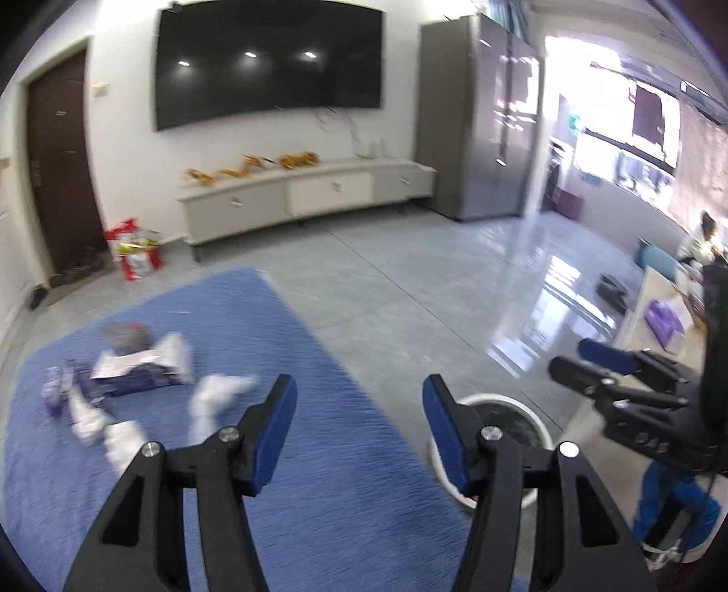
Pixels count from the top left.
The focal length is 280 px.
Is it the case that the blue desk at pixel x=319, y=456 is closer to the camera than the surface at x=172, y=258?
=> Yes.
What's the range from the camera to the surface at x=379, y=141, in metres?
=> From where the picture was taken, the surface at x=379, y=141 is about 1.852 m away.
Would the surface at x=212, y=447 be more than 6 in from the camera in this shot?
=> No.
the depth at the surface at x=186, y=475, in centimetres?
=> The surface at x=186, y=475 has a depth from the camera of 6.0 cm.
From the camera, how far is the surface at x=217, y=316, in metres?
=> From the viewpoint of this photo, the surface at x=217, y=316 is 0.354 m away.
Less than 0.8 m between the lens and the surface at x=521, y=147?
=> No.
